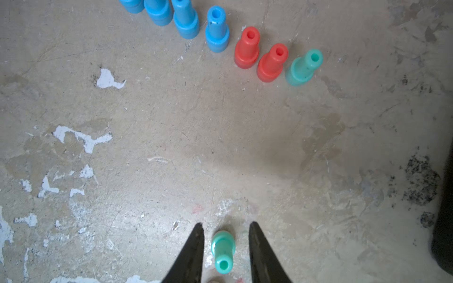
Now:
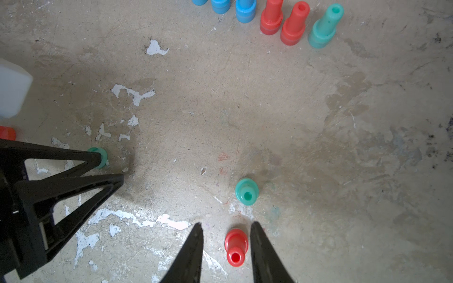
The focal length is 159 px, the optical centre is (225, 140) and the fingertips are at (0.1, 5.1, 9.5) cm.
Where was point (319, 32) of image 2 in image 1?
[297, 74]
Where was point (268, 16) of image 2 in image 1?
[243, 53]
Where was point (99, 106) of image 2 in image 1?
[39, 154]
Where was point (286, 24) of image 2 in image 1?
[263, 62]
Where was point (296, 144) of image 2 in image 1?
[273, 191]
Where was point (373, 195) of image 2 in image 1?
[341, 236]
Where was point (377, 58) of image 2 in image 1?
[351, 99]
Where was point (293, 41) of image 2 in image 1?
[271, 79]
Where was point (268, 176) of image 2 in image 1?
[244, 226]
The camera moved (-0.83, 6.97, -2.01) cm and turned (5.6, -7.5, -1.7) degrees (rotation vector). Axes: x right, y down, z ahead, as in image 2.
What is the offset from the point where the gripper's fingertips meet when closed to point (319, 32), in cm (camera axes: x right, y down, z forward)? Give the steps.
In image 1: (297, 74)
Lens distortion: small
With the camera's turn undone = (297, 74) rotated by (-5.6, 7.5, 1.7) degrees = (322, 90)
Shift in y = 90 − 32 = 58 px
Pixels from centre = 90 − 140 = -50 px
Depth = (focal length × move down − pixels from centre × move ahead) ÷ shift = (159 × 6.97 − (-50) × (-2.01)) ÷ 58 = (1108.23 − 100.5) ÷ 58 = 1007.73 ÷ 58 = 17.4 cm
Right of the camera ≈ 10.3 cm
Down from the camera ≈ -11.0 cm
Offset = (right, down, depth) − fingertips = (10.3, -11.0, 17.4) − (0.1, 5.1, 9.5) = (10.2, -16.1, 7.9) cm
Between the fingers? no
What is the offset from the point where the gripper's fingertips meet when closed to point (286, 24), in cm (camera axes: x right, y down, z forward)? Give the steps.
In image 1: (263, 62)
Lens distortion: small
With the camera's turn undone = (263, 62) rotated by (-5.6, 7.5, 1.7) degrees = (286, 79)
Shift in y = 79 − 24 = 55 px
Pixels from centre = 79 − 140 = -61 px
Depth = (focal length × move down − pixels from centre × move ahead) ÷ shift = (159 × 6.97 − (-61) × (-2.01)) ÷ 55 = (1108.23 − 122.61) ÷ 55 = 985.62 ÷ 55 = 17.9 cm
Right of the camera ≈ 6.9 cm
Down from the camera ≈ -12.2 cm
Offset = (right, down, depth) − fingertips = (6.9, -12.2, 17.9) − (0.1, 5.1, 9.5) = (6.8, -17.3, 8.4) cm
Between the fingers? no
